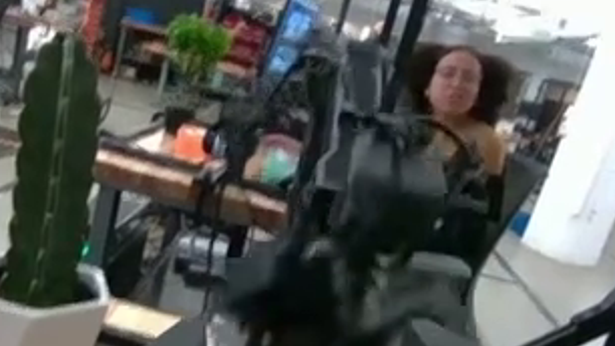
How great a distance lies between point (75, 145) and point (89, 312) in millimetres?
145

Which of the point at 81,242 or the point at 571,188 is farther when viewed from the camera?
the point at 571,188

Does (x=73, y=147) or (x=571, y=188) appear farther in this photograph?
(x=571, y=188)

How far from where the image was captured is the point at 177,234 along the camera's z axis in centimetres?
283.0

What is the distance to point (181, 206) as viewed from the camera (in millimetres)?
1780

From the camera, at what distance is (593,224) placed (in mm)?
5311

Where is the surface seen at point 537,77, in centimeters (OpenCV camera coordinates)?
(180.9, -73.9, 541.1)

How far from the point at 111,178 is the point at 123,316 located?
987 millimetres

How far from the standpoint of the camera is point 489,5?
5.317m

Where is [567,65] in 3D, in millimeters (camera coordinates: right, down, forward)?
(2019, -823, 5357)

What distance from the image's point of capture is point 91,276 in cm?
59.6

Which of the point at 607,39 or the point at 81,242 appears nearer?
the point at 81,242

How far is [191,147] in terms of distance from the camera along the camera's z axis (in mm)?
2129

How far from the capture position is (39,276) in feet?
1.786

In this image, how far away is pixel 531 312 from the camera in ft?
13.990

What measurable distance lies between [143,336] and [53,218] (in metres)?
0.293

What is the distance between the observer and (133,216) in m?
2.233

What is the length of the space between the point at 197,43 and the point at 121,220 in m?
0.694

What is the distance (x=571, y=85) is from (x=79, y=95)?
538.9cm

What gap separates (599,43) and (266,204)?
13.838 feet

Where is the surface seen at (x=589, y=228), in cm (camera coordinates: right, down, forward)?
(223.7, 45.4, 534.3)
